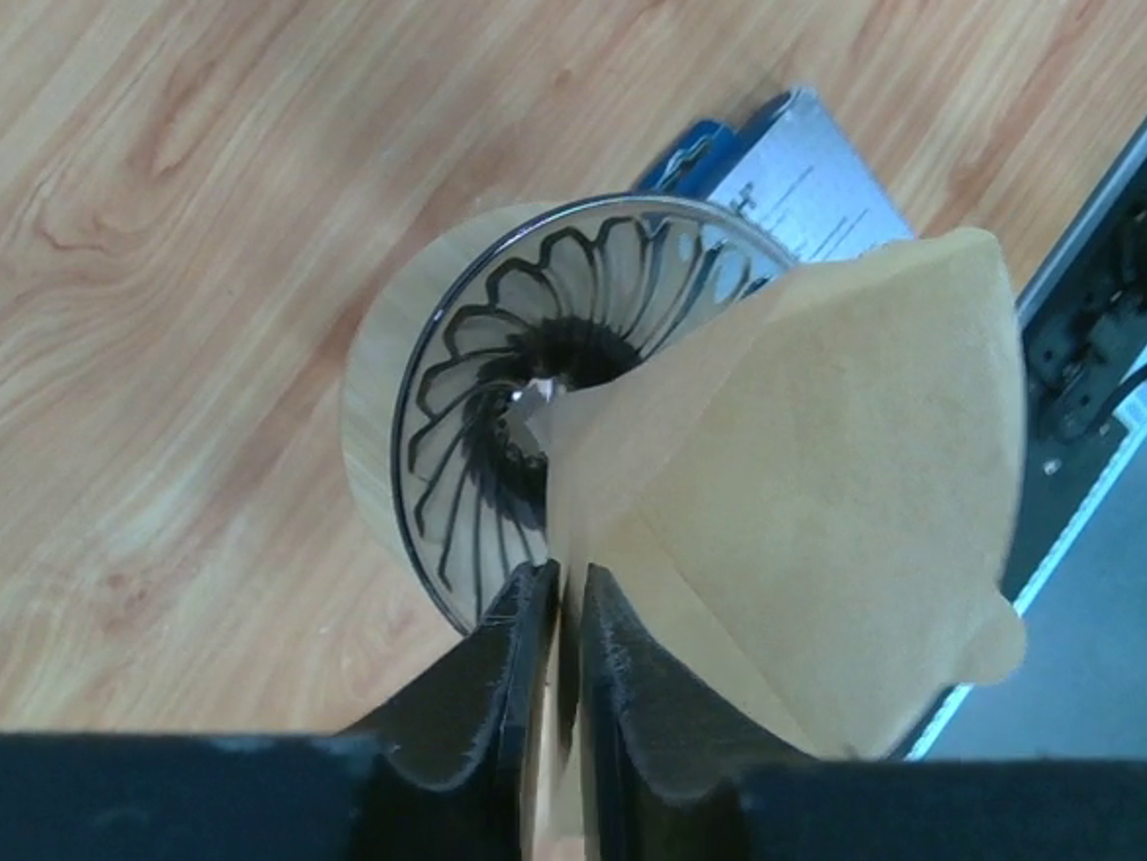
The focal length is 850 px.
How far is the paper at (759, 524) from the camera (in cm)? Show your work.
Actual size ≈ 8.6 cm
Endpoints: (563, 563), (1017, 474)
Size in pixels = √((1017 - 563)² + (563 - 474)²) = 463 px
Distance from the camera = focal length · actual size / size in pixels = 850 · 8.6 / 463 = 15.8 cm
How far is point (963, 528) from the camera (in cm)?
15.6
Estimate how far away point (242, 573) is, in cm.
35.2
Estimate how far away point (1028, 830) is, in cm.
3.1
